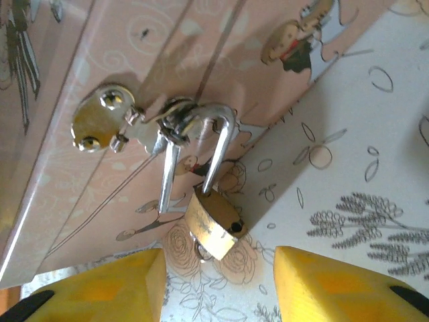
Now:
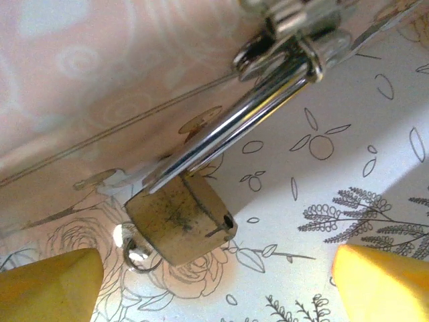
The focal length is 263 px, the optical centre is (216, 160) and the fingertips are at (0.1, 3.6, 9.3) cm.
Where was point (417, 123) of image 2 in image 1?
[426, 109]
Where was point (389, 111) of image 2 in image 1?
[389, 105]
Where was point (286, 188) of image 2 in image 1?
[294, 197]
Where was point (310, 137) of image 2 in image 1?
[309, 149]
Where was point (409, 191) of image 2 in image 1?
[422, 194]
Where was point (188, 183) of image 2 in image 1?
[201, 201]
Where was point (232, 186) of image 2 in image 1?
[254, 199]
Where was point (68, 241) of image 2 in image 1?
[173, 239]
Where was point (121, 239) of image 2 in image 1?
[195, 238]
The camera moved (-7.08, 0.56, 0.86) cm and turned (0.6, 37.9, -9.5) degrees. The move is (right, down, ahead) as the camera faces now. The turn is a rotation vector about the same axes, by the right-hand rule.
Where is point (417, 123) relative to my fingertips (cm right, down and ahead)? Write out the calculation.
In image 1: (426, 109)
Lens distortion: small
With the camera's turn undone = (426, 109) rotated by (-0.6, -37.9, 9.5) degrees = (223, 138)
Shift in x = 223 - 417 = -194 px
Pixels from centre = 223 - 216 = 7 px
Depth = (focal length * move right - pixels from centre * move ahead) / shift = (263 * (-7.08) - 7 * 0.86) / (-194) = (-1862.04 - 6.02) / (-194) = -1868.06 / (-194) = 9.6 cm
Right of the camera = (x - centre x) * depth / focal length = (417 - 216) * 9.6 / 263 = 7.3 cm
Down from the camera = (y - centre y) * depth / focal length = (123 - 160) * 9.6 / 263 = -1.4 cm
From the fingertips = (right, down, depth) - fingertips = (7.3, -1.4, 9.6) - (0.1, 3.6, 9.3) = (7.2, -5.0, 0.3) cm
Would closing now pinch that exact spot? no
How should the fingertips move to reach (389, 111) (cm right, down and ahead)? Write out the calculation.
In image 1: (389, 105)
Lens distortion: small
With the camera's turn undone = (389, 105) rotated by (-0.6, -37.9, 9.5) degrees = (201, 128)
Shift in x = 201 - 389 = -188 px
Pixels from centre = 201 - 216 = -15 px
Depth = (focal length * move right - pixels from centre * move ahead) / shift = (263 * (-7.08) - (-15) * 0.86) / (-188) = (-1862.04 - (-12.9)) / (-188) = -1849.14 / (-188) = 9.8 cm
Right of the camera = (x - centre x) * depth / focal length = (389 - 216) * 9.8 / 263 = 6.4 cm
Down from the camera = (y - centre y) * depth / focal length = (111 - 160) * 9.8 / 263 = -1.8 cm
From the fingertips = (right, down, depth) - fingertips = (6.4, -1.8, 9.8) - (0.1, 3.6, 9.3) = (6.3, -5.4, 0.5) cm
Would closing now pinch that exact spot? no
